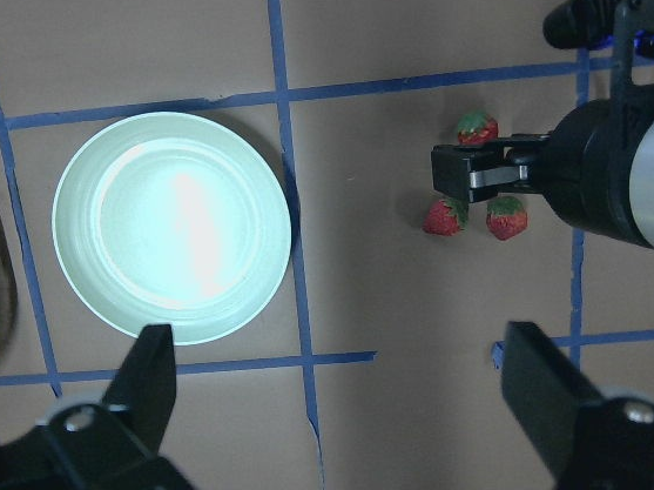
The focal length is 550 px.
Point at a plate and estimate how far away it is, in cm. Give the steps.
Pixel: (173, 228)
Endpoints: (53, 205), (289, 248)
Size in pixels = sqrt((289 - 53)^2 + (248 - 205)^2) = 240 px
Physical size: about 19.5 cm
Depth = focal length * physical size / size in pixels = 550 * 19.5 / 240 = 44.7 cm
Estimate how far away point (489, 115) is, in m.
0.433
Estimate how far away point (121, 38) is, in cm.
43.3
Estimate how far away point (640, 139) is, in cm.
24.2
